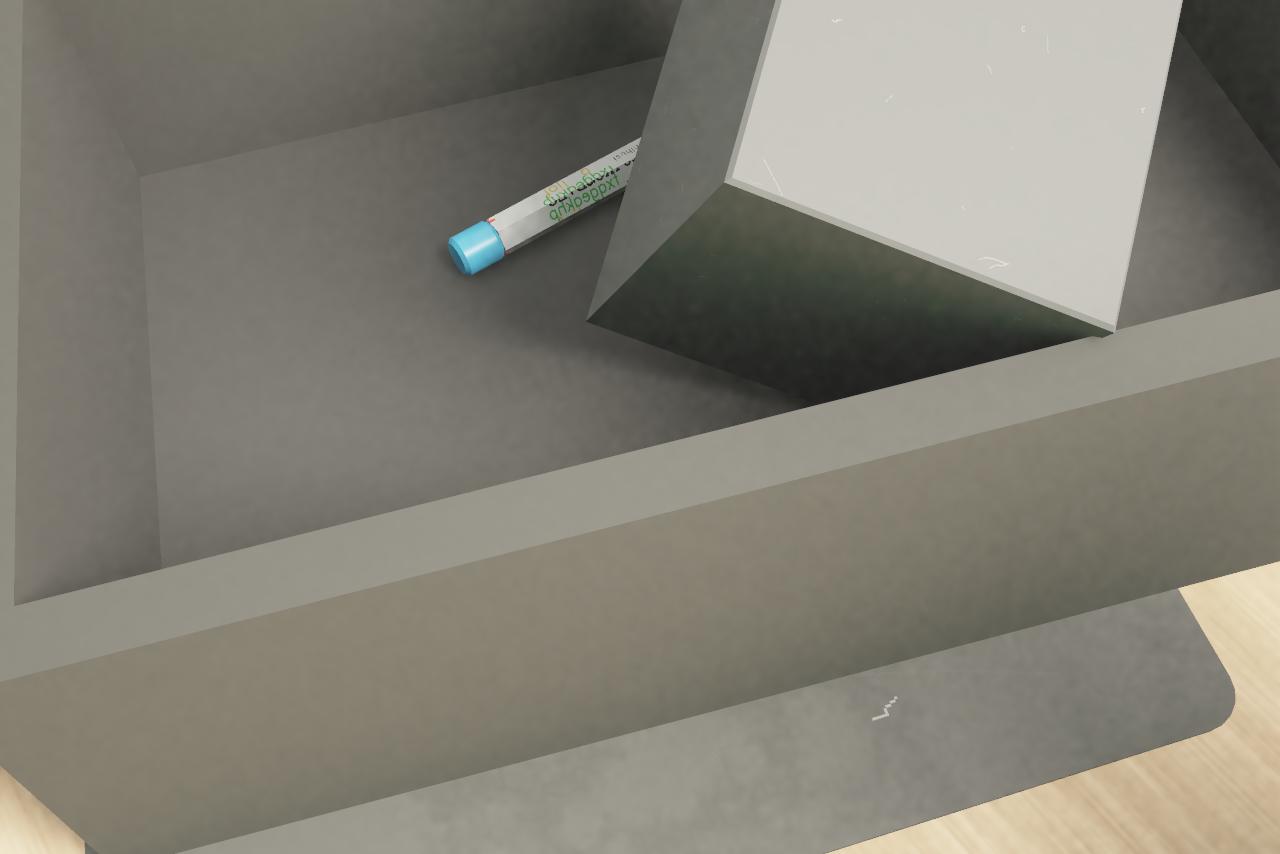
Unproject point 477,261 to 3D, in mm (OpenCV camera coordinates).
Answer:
(-39, -40, 350)

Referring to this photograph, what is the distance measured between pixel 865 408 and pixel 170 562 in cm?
16.2

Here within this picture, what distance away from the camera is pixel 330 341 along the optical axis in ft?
1.140

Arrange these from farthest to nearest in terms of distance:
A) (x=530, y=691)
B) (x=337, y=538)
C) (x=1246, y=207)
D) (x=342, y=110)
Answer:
(x=342, y=110)
(x=1246, y=207)
(x=530, y=691)
(x=337, y=538)

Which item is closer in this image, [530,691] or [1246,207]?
[530,691]

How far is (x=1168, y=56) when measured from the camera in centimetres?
24.7

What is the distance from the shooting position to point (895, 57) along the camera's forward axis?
0.761ft

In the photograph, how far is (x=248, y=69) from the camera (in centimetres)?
36.8

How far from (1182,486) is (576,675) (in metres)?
0.113

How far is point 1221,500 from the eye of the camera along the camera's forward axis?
0.268m

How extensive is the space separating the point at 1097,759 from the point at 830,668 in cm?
5.2

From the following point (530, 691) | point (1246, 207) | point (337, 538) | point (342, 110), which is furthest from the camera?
point (342, 110)

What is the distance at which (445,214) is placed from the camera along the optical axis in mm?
369

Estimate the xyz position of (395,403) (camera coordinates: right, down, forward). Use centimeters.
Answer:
(-5.6, -0.5, 33.5)

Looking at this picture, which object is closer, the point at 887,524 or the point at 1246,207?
the point at 887,524

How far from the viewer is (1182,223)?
0.346 m

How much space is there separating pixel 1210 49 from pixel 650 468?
0.225 metres

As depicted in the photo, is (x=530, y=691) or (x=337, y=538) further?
(x=530, y=691)

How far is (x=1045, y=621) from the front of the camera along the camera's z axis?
11.47 inches

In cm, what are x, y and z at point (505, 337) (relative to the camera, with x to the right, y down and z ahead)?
(-3.2, -2.1, 34.4)

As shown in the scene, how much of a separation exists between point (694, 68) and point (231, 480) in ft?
0.452

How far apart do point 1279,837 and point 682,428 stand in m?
0.142

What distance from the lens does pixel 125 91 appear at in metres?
0.365
